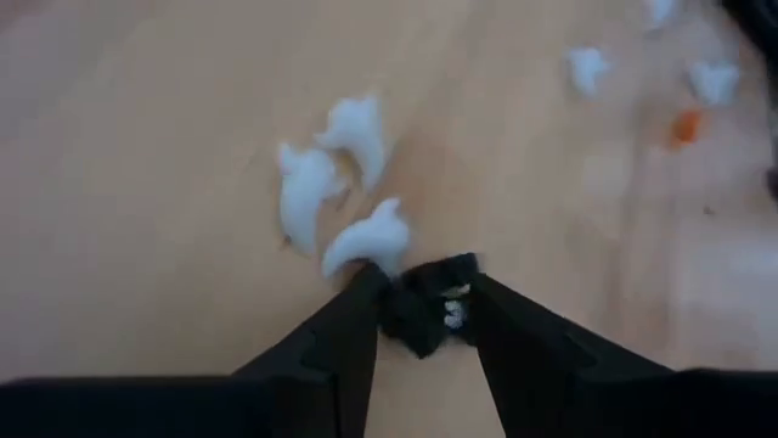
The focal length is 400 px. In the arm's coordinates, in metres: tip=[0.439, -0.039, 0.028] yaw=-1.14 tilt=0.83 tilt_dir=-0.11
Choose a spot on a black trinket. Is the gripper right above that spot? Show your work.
Black trinket: pixel (428, 308)
Going straight down, the gripper lands at: (394, 300)
Error right in the image ≈ 0.012 m
Error up in the image ≈ -0.002 m
Image right, in the arm's axes = (cos(yaw), sin(yaw)) = (cos(-1.14), sin(-1.14)) = (0.418, -0.909)
Image up, in the arm's axes = (-sin(yaw), cos(yaw)) = (0.909, 0.418)
Move = error right * image right + error up * image up = 0.012 * (0.418, -0.909) + (-0.002) * (0.909, 0.418) = (0.003, -0.012) m
New position = tip + move = (0.439, -0.039) + (0.003, -0.012) = (0.442, -0.051) m
Length of the move = sqrt(0.003^2 + (-0.012)^2) = 0.012 m
Lined up (within 0.02 m)? 0.012 < 0.02, so yes
